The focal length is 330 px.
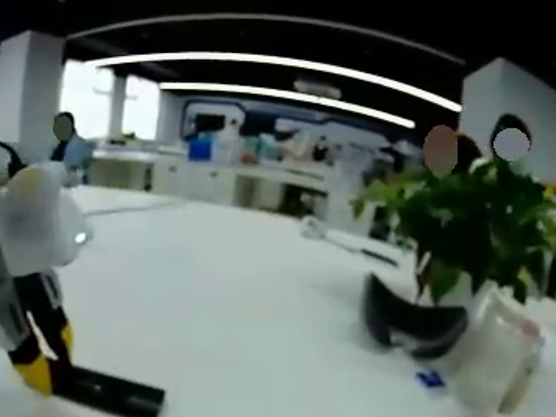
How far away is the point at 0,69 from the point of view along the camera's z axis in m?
2.668

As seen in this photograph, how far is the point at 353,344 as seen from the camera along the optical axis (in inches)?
16.72

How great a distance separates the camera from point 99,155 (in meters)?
3.066

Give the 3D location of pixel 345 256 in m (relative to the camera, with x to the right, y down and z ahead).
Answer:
(0.174, 0.117, 0.827)

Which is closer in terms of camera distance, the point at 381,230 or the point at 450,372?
the point at 450,372

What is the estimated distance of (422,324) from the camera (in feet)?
1.438

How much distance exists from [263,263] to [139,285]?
26.6 cm

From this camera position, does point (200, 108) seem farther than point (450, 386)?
Yes

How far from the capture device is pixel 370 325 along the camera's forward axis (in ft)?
1.424

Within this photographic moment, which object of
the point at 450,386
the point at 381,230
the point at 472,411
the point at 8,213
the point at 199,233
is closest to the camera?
the point at 8,213

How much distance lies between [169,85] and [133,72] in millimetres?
649

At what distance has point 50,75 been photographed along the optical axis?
10.590 ft

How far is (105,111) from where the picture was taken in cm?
449.1

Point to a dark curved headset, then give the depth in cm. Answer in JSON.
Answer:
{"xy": [409, 319], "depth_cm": 45.4}

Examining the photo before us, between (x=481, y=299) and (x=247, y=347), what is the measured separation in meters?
0.350

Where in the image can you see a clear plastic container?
(491, 350)

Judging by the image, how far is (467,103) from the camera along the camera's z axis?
2943mm

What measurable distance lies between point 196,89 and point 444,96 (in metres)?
3.628

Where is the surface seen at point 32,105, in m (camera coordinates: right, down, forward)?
(-2.733, -1.447, 3.005)
